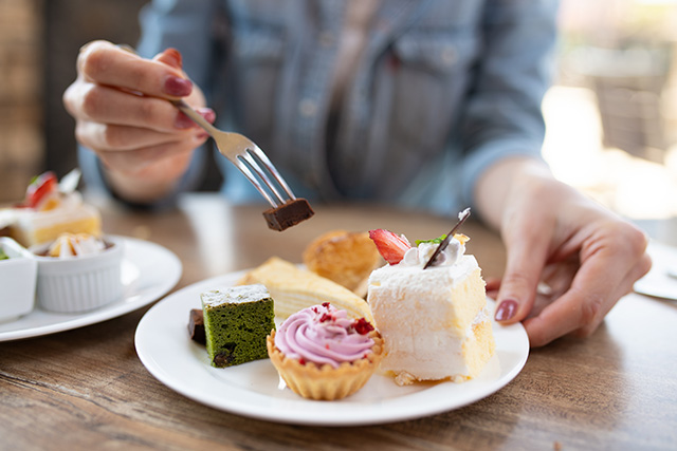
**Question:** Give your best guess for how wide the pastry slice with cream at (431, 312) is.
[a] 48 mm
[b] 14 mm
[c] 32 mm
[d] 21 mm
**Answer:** [a]

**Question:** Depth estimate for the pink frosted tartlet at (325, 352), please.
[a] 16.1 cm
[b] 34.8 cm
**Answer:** [b]

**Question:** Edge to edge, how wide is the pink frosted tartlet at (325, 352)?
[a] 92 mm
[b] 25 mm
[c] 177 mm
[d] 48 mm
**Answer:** [d]

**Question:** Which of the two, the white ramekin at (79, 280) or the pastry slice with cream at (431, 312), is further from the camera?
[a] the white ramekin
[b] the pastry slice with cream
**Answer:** [a]

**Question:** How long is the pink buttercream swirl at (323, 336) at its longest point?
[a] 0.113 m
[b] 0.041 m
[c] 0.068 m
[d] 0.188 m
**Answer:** [b]

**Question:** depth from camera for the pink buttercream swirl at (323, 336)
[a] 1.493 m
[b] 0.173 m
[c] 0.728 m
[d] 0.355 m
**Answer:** [d]

